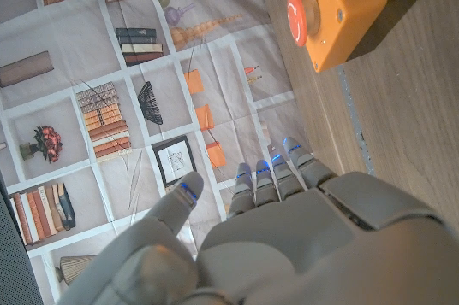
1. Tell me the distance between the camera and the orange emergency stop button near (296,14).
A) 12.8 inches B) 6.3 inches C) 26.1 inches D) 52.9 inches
B
